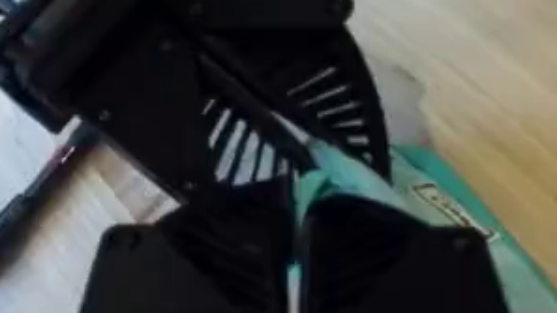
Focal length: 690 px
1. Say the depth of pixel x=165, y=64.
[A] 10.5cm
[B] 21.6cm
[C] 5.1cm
[B] 21.6cm
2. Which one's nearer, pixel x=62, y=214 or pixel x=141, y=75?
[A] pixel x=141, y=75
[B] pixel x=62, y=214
[A] pixel x=141, y=75
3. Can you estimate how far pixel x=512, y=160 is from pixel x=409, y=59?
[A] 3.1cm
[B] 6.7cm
[B] 6.7cm
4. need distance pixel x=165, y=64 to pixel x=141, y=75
0.8cm.
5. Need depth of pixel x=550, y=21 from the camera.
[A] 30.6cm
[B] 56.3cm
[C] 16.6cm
[A] 30.6cm
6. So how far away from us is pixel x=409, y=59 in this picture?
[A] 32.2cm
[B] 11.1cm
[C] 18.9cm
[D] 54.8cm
[A] 32.2cm
